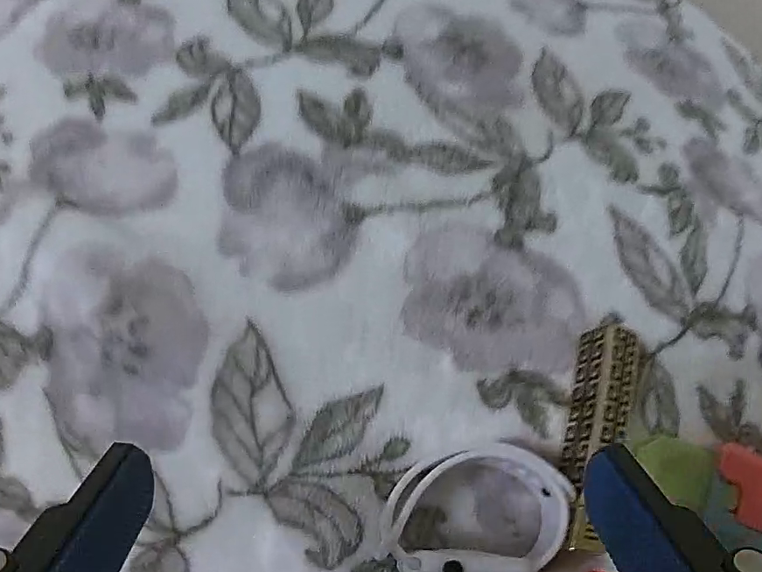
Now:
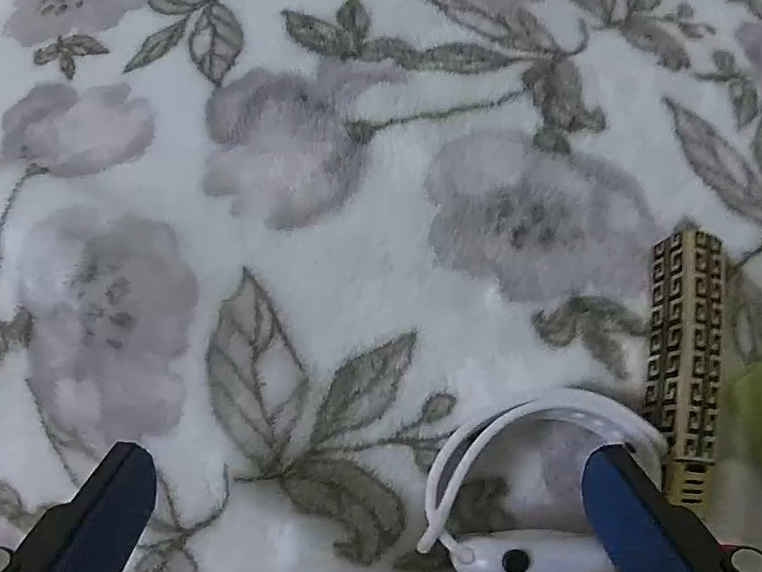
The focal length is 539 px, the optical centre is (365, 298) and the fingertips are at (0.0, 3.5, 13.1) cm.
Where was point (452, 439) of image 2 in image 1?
[407, 474]
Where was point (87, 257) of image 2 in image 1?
[112, 293]
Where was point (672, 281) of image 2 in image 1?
[593, 365]
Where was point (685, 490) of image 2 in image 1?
[587, 529]
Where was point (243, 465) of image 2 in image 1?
[235, 481]
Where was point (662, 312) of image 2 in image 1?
[582, 388]
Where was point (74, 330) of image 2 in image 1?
[94, 352]
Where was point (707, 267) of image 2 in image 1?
[622, 356]
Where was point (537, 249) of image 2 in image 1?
[486, 328]
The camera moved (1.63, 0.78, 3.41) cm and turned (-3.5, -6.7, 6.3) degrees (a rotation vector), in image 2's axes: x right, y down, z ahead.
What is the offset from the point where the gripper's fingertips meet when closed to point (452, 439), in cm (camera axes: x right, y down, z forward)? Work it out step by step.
Same point in image 1: (407, 474)
Lens distortion: small
With the camera's turn undone = (407, 474) rotated by (3.5, 6.7, -6.3) degrees = (487, 432)
Parallax in x = 487 - 452 = 35 px
Pixels from centre = 487 - 365 = 122 px
Depth = (focal length * move right - pixels from centre * move ahead) / parallax = (539 * 1.63 - 122 * 3.41) / 35 = (878.57 - 416.02) / 35 = 462.55 / 35 = 13.2 cm
Right of the camera ≈ 2.2 cm
Down from the camera ≈ 3.6 cm
From the fingertips = (right, down, depth) - fingertips = (2.2, 3.6, 13.2) - (0.0, 3.5, 13.1) = (2.2, 0.1, 0.1) cm
Between the fingers? maybe
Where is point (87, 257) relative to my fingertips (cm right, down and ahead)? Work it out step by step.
Same point in image 1: (112, 293)
Lens distortion: large, but it has little effect on this depth
With the camera's turn undone = (112, 293) rotated by (3.5, 6.7, -6.3) degrees = (184, 284)
Parallax in x = 184 - 87 = 97 px
Pixels from centre = 184 - 365 = -181 px
Depth = (focal length * move right - pixels from centre * move ahead) / parallax = (539 * 1.63 - (-181) * 3.41) / 97 = (878.57 - (-617.21)) / 97 = 1495.78 / 97 = 15.4 cm
Right of the camera ≈ -8.8 cm
Down from the camera ≈ -1.3 cm
From the fingertips = (right, down, depth) - fingertips = (-8.8, -1.3, 15.4) - (0.0, 3.5, 13.1) = (-8.8, -4.8, 2.3) cm
Between the fingers? no
